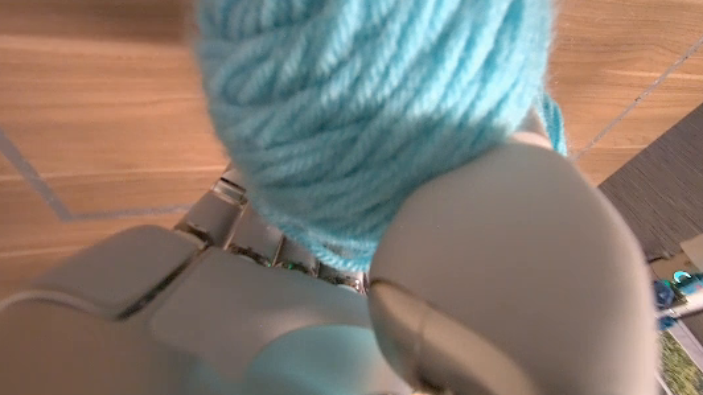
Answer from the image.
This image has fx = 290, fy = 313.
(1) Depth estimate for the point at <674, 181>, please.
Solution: 163.0 centimeters
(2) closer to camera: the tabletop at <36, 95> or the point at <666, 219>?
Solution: The tabletop at <36, 95>
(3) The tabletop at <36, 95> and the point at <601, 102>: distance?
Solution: 87.1 centimeters
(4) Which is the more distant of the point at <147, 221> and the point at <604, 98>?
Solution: The point at <604, 98>
